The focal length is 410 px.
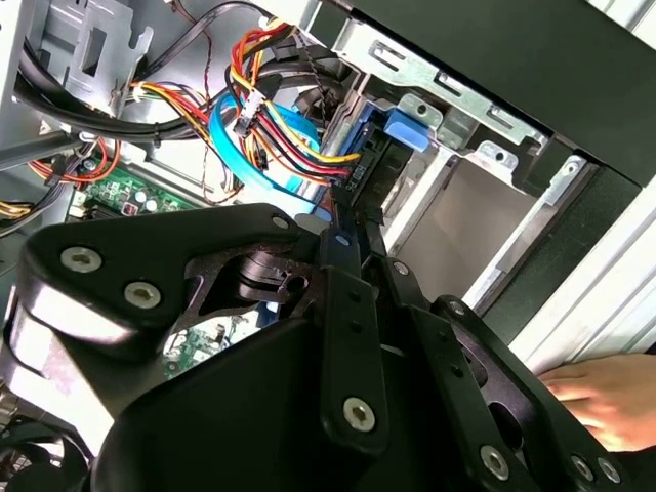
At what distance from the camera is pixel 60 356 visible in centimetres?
6.8

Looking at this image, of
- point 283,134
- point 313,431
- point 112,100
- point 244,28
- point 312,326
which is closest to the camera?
point 313,431

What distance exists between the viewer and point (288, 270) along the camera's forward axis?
0.362 ft

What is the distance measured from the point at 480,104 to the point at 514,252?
2.40 inches

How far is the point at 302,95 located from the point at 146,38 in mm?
100

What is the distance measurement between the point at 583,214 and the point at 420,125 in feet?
0.23

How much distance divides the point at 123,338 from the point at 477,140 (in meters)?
0.14

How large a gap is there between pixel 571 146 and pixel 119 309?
15.1 centimetres

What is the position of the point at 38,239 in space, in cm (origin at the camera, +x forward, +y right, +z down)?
(6.9, -5.0, -0.1)

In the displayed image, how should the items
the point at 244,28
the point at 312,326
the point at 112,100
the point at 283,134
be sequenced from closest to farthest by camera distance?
the point at 312,326 → the point at 283,134 → the point at 112,100 → the point at 244,28

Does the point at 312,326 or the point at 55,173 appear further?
the point at 55,173

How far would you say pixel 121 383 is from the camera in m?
0.07

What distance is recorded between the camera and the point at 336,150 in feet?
0.54

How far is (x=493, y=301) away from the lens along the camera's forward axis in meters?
0.17

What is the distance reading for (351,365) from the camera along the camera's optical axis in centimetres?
7.2

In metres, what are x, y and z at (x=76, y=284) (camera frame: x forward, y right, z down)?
(0.065, -0.041, 0.007)

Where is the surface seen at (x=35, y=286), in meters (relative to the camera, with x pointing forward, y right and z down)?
(0.065, -0.047, 0.007)

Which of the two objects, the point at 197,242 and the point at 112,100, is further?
the point at 112,100

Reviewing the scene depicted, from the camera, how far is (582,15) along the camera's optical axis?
0.12 metres

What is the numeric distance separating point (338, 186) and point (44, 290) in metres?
0.11

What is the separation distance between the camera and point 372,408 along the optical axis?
6.6cm

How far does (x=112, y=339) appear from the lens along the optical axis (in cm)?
6.7

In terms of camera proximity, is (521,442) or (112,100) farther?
(112,100)
